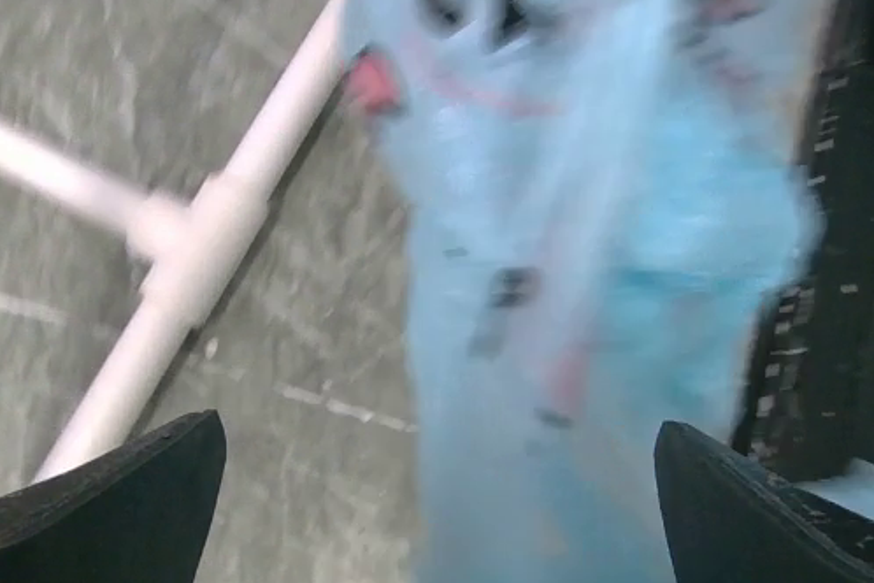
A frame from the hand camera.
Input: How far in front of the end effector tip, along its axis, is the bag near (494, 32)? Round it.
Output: 5 centimeters
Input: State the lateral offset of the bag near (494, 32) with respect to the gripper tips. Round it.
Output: 1 centimeter to the right
